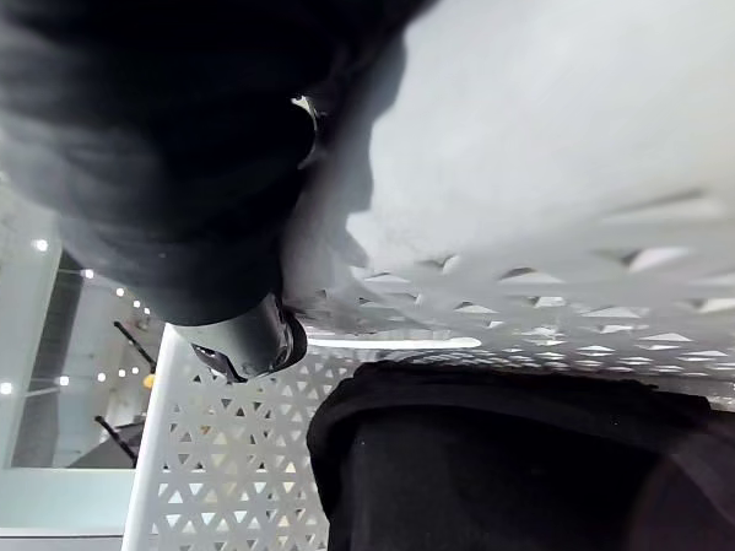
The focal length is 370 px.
How much extra distance from the camera does pixel (236, 295) have compared with the wall seen at (571, 168) (cm)? Tell me briefly.
My estimate is 2.2 centimetres.
In this photo, does pixel (617, 419) lie less than 5.7 centimetres from the point the shot was taken from?
No
I want to know how far pixel (419, 520) is from the camera. Answer in cm. Tell me briefly.
12.4 centimetres from the camera.
